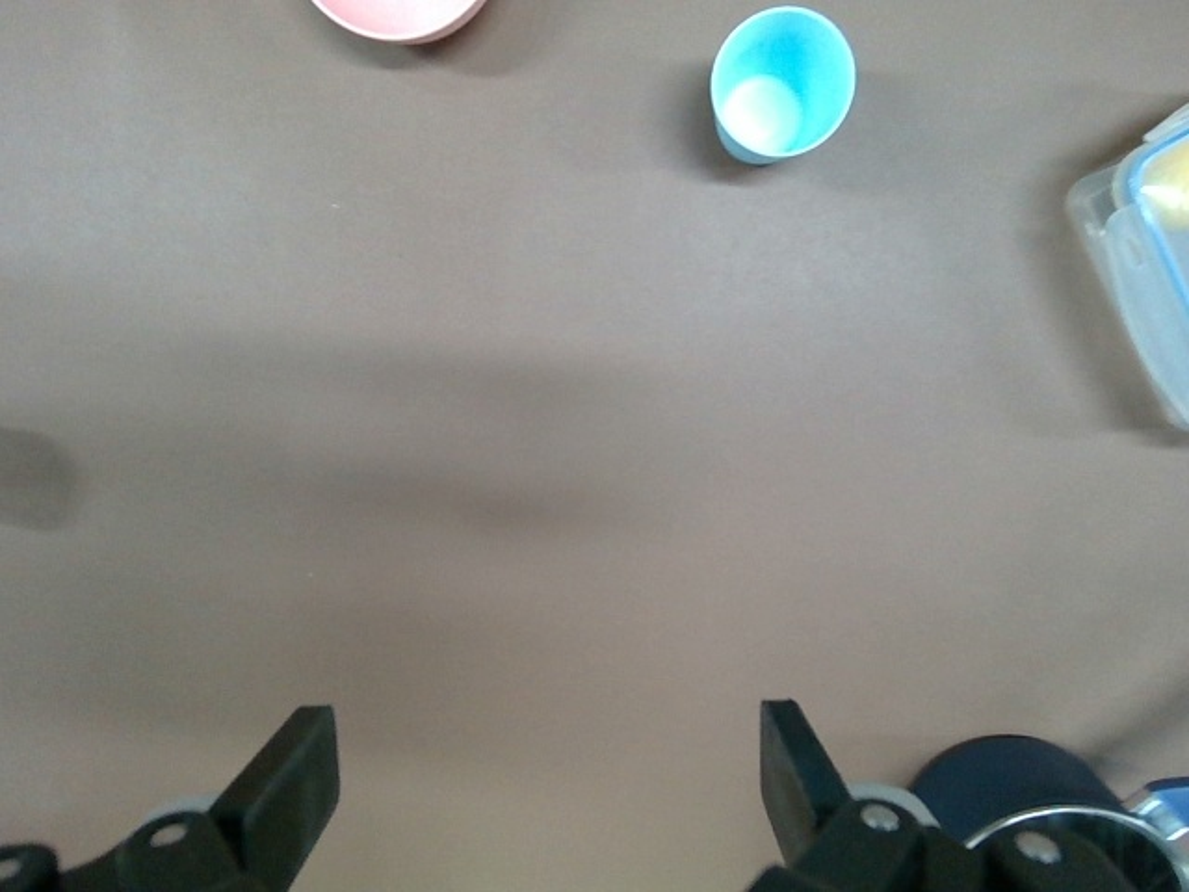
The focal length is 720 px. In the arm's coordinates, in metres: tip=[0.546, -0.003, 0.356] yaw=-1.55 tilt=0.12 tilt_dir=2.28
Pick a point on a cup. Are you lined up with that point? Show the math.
Cup: at (783, 75)
Going straight down, the gripper lands at: (625, 437)
Gap right in the picture ≈ 0.101 m
Gap up in the picture ≈ 0.232 m
Picture right, in the arm's axes = (cos(yaw), sin(yaw)) = (cos(-1.55), sin(-1.55)) = (0.021, -1.000)
Picture up, in the arm's axes = (-sin(yaw), cos(yaw)) = (1.000, 0.021)
Move = gap right * picture right + gap up * picture up = 0.101 * (0.021, -1.000) + 0.232 * (1.000, 0.021) = (0.234, -0.096) m
Goal = tip + move = (0.546, -0.003) + (0.234, -0.096) = (0.780, -0.099) m
Length of the move = sqrt(0.234^2 + (-0.096)^2) = 0.253 m
Lined up (within 0.02 m)? 0.253 >= 0.02, so no
